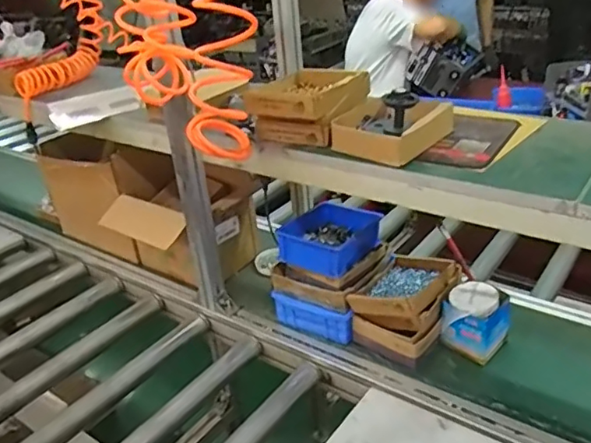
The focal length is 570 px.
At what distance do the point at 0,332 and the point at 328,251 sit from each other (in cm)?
81.5

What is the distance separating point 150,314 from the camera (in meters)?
1.335

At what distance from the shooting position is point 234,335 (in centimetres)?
124.7

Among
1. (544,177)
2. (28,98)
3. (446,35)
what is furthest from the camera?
(446,35)

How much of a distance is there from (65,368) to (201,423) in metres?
0.353

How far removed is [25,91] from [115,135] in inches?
13.86

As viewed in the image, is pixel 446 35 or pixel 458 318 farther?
pixel 446 35

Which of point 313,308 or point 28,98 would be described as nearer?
point 313,308

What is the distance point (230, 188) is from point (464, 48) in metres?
1.417

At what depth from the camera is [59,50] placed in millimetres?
1509

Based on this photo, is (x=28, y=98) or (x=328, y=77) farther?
(x=28, y=98)

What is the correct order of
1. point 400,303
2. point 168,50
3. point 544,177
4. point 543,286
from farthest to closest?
1. point 543,286
2. point 400,303
3. point 168,50
4. point 544,177

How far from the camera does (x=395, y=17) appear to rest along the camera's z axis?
85.76 inches

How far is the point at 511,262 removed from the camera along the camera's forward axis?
1.377 m

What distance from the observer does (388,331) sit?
1.041m

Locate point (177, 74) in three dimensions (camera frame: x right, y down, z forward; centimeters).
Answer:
(-19.6, -24.4, 94.1)

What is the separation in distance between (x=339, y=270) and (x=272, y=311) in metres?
0.236

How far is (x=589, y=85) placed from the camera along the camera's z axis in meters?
1.645

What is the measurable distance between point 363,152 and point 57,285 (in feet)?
3.148

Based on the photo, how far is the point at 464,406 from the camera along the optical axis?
3.095 ft

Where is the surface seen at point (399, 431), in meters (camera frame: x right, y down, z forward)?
(0.167, 0.337, 0.905)

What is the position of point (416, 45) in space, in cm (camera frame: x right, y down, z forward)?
(44.3, -64.6, 207.9)

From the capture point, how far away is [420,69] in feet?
7.213
